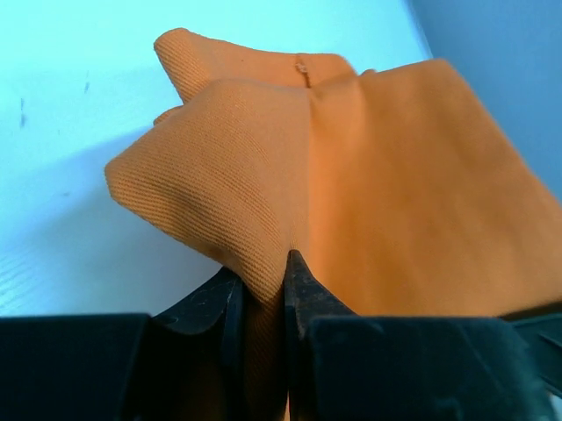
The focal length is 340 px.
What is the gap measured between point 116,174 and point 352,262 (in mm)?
164

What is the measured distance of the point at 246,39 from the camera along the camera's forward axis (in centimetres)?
30.3

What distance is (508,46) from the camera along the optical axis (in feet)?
1.43

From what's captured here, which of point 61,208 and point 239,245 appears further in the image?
point 61,208

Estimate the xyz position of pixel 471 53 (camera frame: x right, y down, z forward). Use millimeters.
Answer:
(258, -222, 466)

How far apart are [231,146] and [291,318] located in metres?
0.06

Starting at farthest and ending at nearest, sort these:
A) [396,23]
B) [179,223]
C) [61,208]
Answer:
[396,23]
[61,208]
[179,223]

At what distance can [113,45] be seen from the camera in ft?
0.79

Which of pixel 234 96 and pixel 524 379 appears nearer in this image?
pixel 524 379

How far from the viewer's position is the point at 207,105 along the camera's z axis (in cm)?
10.9

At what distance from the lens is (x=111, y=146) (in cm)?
23.5

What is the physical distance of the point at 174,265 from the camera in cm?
25.1

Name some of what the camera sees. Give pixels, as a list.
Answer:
- fabric [395,175]

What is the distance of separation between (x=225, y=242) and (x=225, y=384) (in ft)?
0.13

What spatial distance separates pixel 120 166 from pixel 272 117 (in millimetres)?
56

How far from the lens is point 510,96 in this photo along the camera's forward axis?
0.46 meters

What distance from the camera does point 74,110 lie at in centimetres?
22.4

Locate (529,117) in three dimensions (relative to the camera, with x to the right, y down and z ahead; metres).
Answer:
(0.331, -0.132, 0.456)
